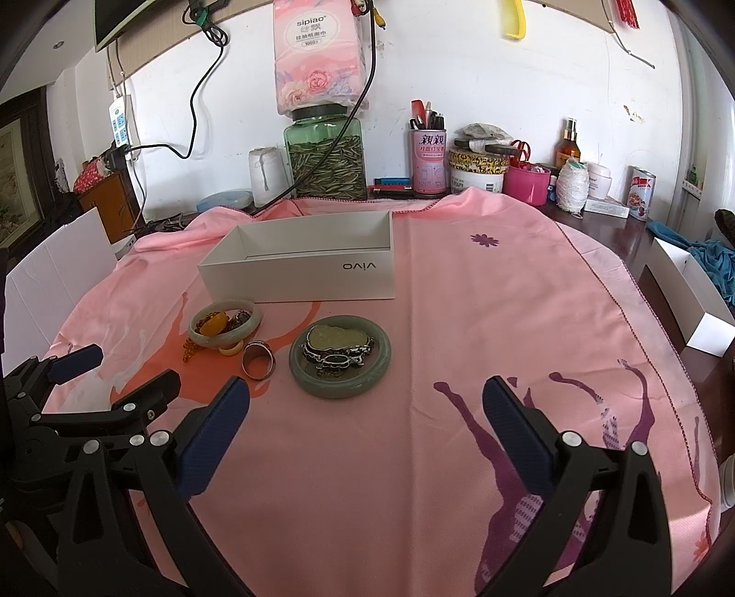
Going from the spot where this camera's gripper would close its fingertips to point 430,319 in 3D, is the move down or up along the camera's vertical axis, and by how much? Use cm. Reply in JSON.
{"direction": "up", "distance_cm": 2.2}

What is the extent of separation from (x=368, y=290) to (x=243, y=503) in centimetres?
18.8

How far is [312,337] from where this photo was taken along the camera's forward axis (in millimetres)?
198

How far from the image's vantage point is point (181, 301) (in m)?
0.275

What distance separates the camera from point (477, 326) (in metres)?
0.208

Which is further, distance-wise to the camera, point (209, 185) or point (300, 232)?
point (209, 185)

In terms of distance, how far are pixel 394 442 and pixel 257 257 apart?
274 millimetres

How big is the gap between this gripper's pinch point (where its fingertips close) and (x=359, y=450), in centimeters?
4.9

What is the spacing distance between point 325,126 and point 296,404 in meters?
0.366

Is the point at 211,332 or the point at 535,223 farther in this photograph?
the point at 535,223

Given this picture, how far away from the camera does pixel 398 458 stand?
135 millimetres

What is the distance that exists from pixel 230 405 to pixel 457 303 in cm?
19.4

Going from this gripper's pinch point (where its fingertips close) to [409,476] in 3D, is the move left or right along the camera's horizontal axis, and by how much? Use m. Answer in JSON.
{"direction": "right", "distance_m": 0.022}

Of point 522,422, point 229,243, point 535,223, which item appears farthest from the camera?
point 535,223

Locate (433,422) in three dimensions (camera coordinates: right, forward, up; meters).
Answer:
(0.040, 0.150, -0.071)

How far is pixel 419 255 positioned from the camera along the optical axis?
0.978 ft

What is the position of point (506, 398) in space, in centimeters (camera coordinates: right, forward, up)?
(4.9, 8.5, -3.4)

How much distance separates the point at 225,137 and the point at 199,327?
1.571 feet

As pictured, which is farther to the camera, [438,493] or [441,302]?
[441,302]

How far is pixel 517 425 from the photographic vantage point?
7.4 centimetres

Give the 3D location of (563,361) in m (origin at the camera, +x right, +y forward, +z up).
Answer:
(0.147, 0.167, -0.045)

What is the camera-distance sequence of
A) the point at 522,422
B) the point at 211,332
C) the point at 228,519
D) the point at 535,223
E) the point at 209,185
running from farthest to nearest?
the point at 209,185, the point at 535,223, the point at 211,332, the point at 228,519, the point at 522,422

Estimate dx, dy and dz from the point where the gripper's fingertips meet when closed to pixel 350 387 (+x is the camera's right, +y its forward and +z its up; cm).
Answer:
(-1.0, 3.8, -1.7)

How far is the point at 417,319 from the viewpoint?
0.221m

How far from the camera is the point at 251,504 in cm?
11.5

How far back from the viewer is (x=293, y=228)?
0.308 meters

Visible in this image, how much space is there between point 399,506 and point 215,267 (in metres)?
0.238
